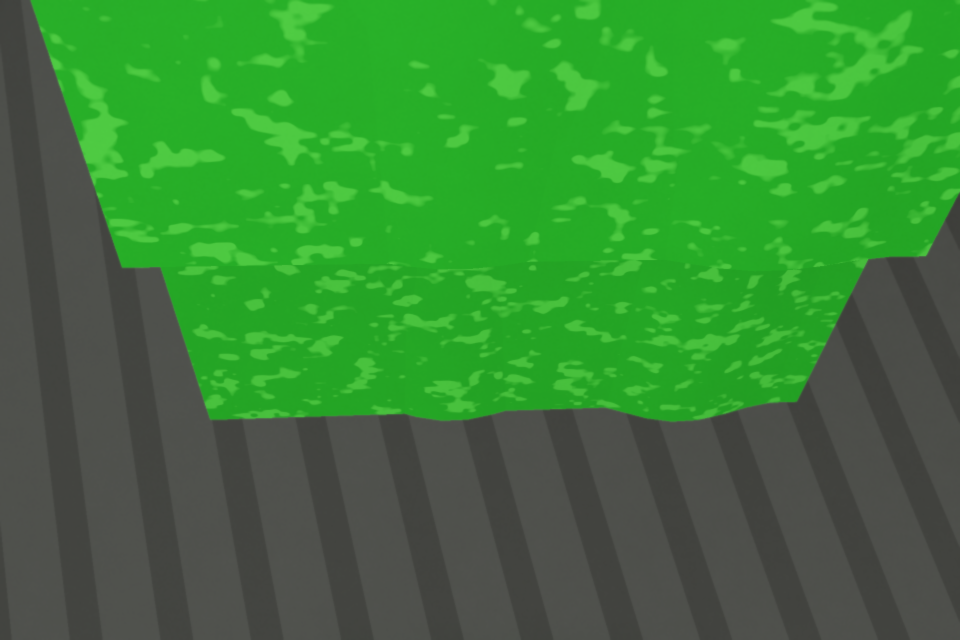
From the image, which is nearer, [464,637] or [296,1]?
[296,1]

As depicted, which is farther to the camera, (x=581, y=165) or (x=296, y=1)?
(x=581, y=165)

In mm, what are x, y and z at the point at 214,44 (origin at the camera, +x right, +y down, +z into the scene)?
(-43, -45, 244)

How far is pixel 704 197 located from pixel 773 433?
32.7 cm

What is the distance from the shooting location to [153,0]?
0.23m

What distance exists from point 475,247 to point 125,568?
0.32 meters

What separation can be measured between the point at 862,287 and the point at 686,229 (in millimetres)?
356

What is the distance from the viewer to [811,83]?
252 mm

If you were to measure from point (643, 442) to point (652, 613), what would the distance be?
0.07m

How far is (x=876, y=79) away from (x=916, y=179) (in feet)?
0.12

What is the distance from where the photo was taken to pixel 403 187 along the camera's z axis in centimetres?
27.8

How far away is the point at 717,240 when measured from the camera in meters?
0.29

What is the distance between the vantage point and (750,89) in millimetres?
255

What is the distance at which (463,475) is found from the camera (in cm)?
58.2

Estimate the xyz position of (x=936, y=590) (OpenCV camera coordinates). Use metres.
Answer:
(0.172, 0.102, 0.563)

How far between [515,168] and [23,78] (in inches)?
18.08

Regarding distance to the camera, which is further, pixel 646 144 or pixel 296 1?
pixel 646 144

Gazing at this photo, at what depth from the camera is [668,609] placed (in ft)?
1.83

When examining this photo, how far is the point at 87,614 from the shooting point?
0.55 m

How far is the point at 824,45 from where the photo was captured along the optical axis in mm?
244

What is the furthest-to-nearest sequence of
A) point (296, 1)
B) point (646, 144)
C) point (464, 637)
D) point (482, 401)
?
point (464, 637) → point (482, 401) → point (646, 144) → point (296, 1)

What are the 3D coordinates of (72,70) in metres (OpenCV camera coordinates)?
(-0.068, -0.041, 0.248)

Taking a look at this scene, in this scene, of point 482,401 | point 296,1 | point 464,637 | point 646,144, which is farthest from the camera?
point 464,637
